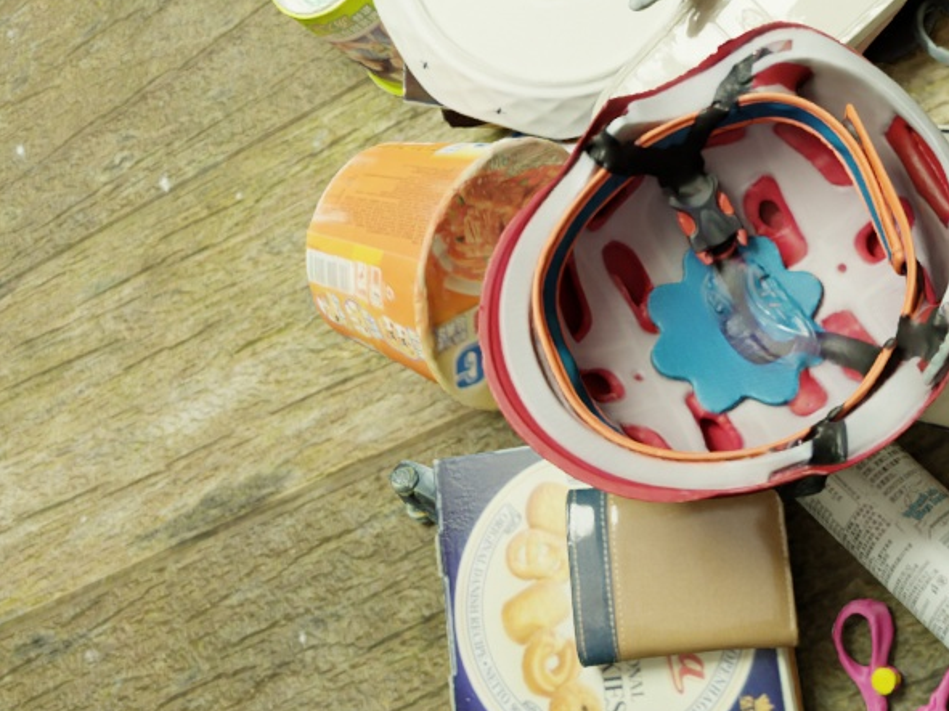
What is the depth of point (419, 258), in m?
0.776
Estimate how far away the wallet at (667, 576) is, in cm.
75.5
